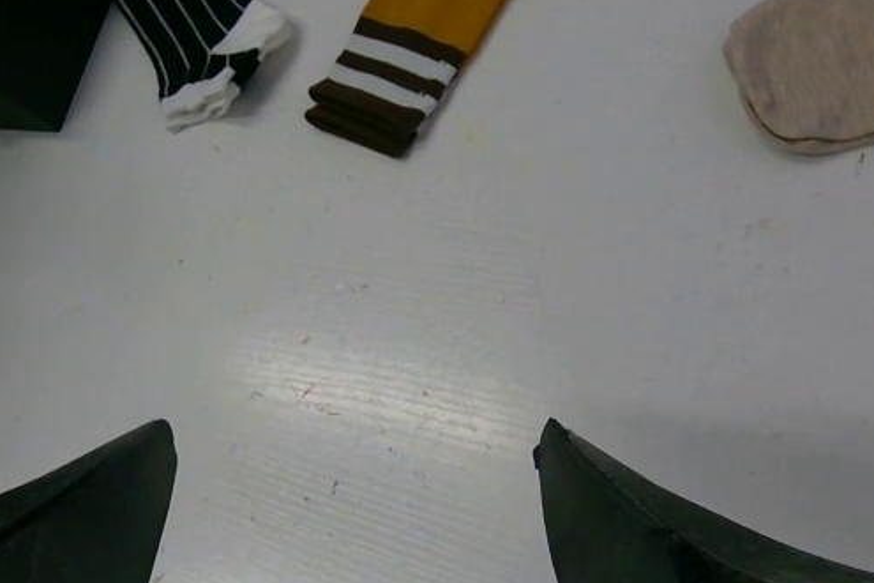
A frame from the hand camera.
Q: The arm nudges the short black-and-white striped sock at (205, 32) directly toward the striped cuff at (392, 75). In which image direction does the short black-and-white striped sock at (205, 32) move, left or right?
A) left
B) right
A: B
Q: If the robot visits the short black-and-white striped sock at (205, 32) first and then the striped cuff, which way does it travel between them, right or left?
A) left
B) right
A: B
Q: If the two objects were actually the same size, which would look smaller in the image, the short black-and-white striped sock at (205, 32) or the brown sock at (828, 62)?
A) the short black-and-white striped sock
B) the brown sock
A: A
